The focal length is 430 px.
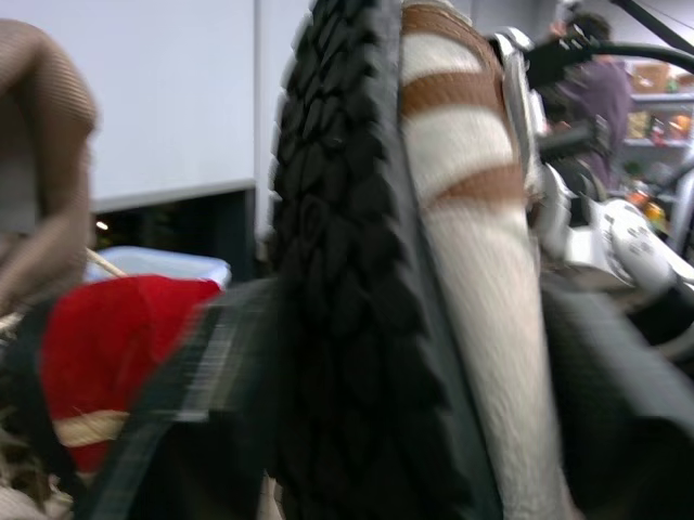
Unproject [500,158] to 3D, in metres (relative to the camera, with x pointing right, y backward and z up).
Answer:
(0.028, -0.078, 0.017)

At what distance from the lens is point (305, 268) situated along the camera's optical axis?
0.296 ft

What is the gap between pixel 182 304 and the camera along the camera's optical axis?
14.9cm

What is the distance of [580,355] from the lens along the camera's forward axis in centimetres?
6.4

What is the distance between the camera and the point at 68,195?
0.519 feet

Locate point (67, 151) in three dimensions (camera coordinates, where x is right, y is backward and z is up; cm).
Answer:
(-9.6, -14.4, 3.5)

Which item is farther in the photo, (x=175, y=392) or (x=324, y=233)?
(x=324, y=233)

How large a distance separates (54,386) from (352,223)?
0.404ft

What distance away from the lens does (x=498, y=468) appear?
0.060m

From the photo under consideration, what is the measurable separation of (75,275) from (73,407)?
0.058 meters

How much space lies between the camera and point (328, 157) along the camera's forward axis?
8.9cm

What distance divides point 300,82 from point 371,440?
92mm

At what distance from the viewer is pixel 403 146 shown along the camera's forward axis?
0.079m

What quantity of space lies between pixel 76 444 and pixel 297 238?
0.365 ft

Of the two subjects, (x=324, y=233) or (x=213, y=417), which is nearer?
(x=213, y=417)

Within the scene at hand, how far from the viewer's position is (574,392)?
0.064m

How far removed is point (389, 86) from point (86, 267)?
0.513ft

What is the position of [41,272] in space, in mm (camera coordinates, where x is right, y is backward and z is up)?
(-112, -154, -7)

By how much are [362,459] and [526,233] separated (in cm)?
4.8

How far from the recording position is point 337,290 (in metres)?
0.077
